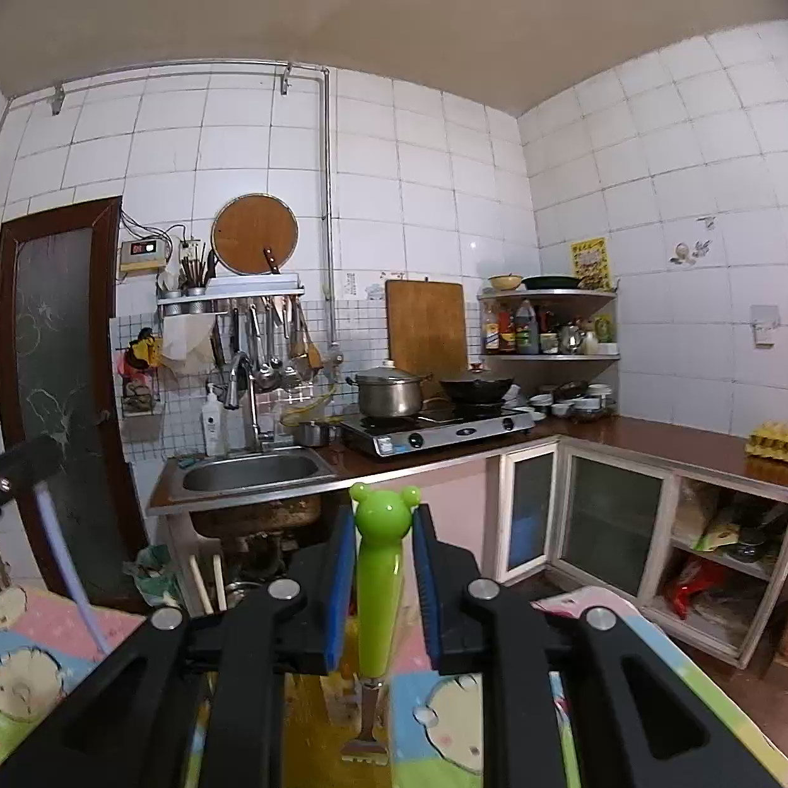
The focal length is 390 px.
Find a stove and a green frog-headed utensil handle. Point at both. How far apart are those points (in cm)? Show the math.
Stove: pixel (444, 425), depth: about 140.2 cm
Green frog-headed utensil handle: pixel (385, 511), depth: about 11.9 cm
Difference in the image plane: about 22.9 cm
Depth difference = 140.2 - 11.9 = 128.3 cm
Straight-line distance = sqrt(difference in the image plane^2 + depth difference^2) = sqrt(22.9^2 + 128.3^2) = 130.3 cm
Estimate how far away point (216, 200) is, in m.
1.367
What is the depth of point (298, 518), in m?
1.175
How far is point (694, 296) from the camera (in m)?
1.279
